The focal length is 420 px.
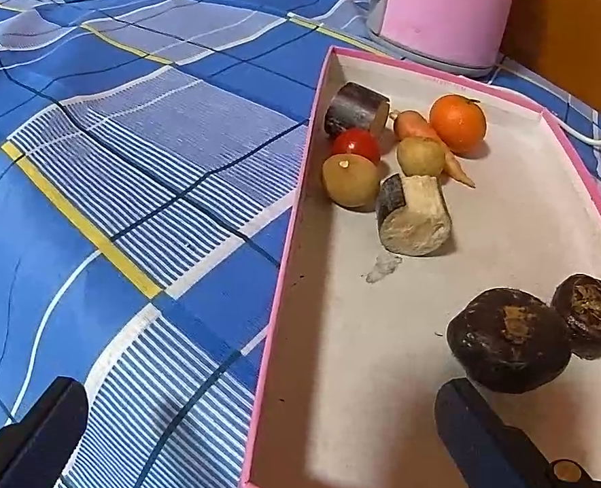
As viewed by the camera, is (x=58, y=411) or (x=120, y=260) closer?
(x=58, y=411)

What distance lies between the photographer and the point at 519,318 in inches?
5.62

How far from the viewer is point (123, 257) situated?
16.9 cm

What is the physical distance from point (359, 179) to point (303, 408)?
108 mm

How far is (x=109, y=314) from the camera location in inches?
5.99

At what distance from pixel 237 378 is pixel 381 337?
59 millimetres

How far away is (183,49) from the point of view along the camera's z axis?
33.7cm

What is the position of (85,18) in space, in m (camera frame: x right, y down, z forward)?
(-0.249, -0.274, 0.397)

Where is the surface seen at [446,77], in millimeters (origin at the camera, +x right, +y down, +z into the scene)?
(116, -130, 295)

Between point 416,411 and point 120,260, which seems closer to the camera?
point 416,411

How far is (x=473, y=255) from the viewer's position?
201 millimetres

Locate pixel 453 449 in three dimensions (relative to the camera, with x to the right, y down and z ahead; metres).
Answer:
(0.042, 0.055, 0.098)

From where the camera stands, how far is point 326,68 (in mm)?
262

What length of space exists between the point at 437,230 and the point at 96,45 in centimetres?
34.6

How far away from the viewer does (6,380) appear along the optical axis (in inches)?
6.48

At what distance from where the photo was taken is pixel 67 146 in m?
0.214

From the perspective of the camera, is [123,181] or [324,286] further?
[123,181]

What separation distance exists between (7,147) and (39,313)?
123mm

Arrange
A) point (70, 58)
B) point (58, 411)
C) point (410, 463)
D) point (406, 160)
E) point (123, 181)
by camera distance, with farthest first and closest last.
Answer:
point (70, 58), point (406, 160), point (123, 181), point (410, 463), point (58, 411)

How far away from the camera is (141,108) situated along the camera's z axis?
0.840 feet

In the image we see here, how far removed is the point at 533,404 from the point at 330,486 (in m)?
0.095

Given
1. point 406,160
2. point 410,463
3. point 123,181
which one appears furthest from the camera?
point 406,160

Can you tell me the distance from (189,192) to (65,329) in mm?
90
